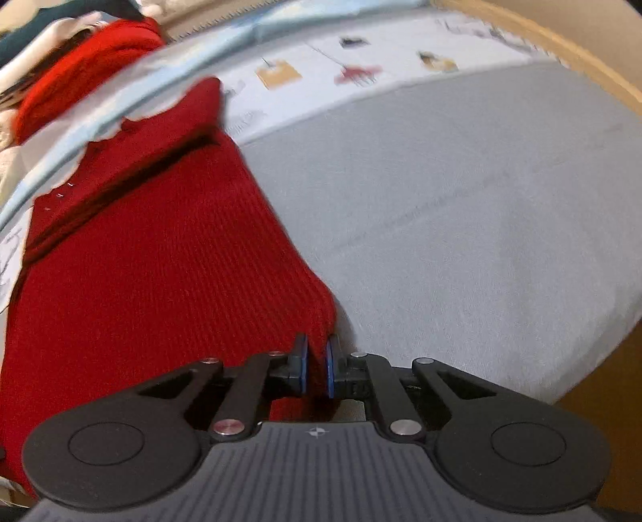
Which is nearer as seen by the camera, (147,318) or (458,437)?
(458,437)

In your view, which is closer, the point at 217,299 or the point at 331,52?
the point at 217,299

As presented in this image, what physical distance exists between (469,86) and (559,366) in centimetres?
35.8

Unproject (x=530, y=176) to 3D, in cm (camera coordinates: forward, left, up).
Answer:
(22.8, -20.6, 9.0)

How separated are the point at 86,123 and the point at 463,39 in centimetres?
95.3

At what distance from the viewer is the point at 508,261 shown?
196mm

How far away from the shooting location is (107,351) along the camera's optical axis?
0.605 feet

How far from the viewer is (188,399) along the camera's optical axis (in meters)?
0.065

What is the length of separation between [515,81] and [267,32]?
0.546 meters

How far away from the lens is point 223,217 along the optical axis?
0.253 m

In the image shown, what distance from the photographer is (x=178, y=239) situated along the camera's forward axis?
253 millimetres

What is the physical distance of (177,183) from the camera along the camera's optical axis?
0.978ft

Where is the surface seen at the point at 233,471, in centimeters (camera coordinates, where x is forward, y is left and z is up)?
(4.4, 1.5, -3.6)

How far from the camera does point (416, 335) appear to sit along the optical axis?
18.6cm

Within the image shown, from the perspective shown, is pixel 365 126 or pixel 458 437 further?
pixel 365 126

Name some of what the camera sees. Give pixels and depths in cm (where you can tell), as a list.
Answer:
- brighter red garment [80, 68]
- pale blue strip [168, 76]: 55.0 cm
- sheet [461, 209]: 22.7 cm

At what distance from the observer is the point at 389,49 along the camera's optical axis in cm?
40.5

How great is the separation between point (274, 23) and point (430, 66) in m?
0.421
